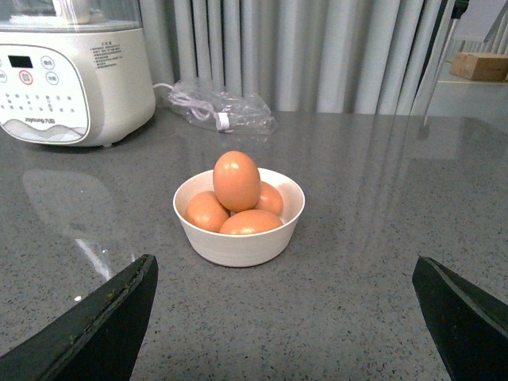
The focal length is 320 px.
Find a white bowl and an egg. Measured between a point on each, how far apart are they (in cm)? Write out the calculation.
White bowl: at (248, 250), depth ≈ 25.2 cm
Egg: at (236, 180), depth ≈ 26.4 cm
Gap in the image plane ≈ 5.7 cm
Depth gap = 26.4 - 25.2 = 1.2 cm
Distance = √(gap in the image plane² + depth gap²) = √(5.7² + 1.2²) = 5.8 cm
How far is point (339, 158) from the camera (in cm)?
48.2
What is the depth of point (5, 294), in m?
0.246
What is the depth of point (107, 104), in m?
0.449
